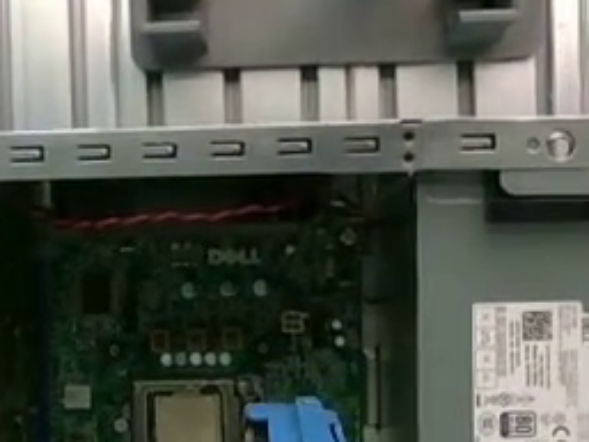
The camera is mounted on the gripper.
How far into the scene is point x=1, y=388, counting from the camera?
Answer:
0.383 m
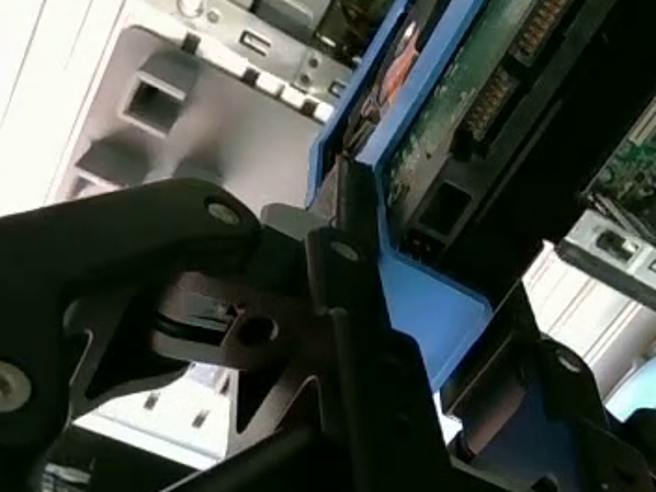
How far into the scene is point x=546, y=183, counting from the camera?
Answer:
0.131 m
